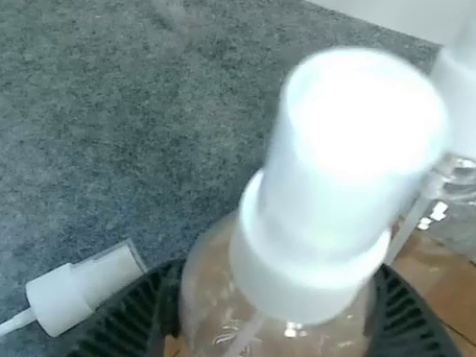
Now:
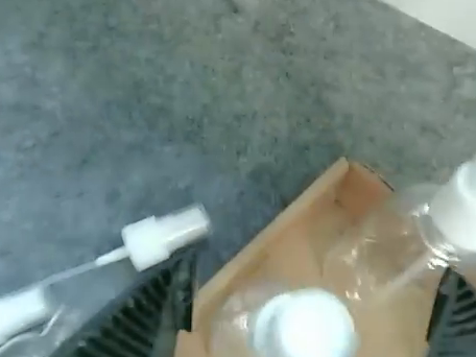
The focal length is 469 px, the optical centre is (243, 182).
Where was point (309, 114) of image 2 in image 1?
[261, 129]
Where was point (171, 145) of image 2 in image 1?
[97, 180]
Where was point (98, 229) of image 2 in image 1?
[4, 290]
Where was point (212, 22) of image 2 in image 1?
[142, 46]
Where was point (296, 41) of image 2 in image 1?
[239, 55]
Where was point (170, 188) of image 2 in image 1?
[97, 230]
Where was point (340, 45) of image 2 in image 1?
[289, 55]
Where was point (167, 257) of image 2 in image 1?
[88, 314]
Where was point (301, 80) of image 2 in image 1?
[248, 95]
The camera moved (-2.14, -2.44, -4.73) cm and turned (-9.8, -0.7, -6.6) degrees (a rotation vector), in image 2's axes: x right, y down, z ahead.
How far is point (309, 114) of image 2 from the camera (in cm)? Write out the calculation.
Same point in image 1: (261, 129)
Lens distortion: small
Corrected for the turn = (261, 129) rotated by (9.8, 0.7, 6.6) degrees = (278, 48)
Shift in y = 48 - 114 = -66 px
Pixels from centre = 48 - 182 = -134 px
Depth = (focal length × move down - pixels from centre × move ahead) / shift = (469 × (-2.44) - (-134) × (-4.73)) / (-66) = (-1144.36 - 633.82) / (-66) = -1778.18 / (-66) = 26.9 cm
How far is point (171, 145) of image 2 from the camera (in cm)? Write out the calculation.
Same point in image 1: (97, 180)
Lens distortion: small
Corrected for the turn = (97, 180) rotated by (9.8, 0.7, 6.6) degrees = (106, 82)
Shift in x = 106 - 171 = -65 px
Pixels from centre = 106 - 243 = -137 px
Depth = (focal length × move right - pixels from centre × move ahead) / shift = (469 × (-2.14) - (-137) × (-4.73)) / (-65) = (-1003.66 - 648.01) / (-65) = -1651.67 / (-65) = 25.4 cm
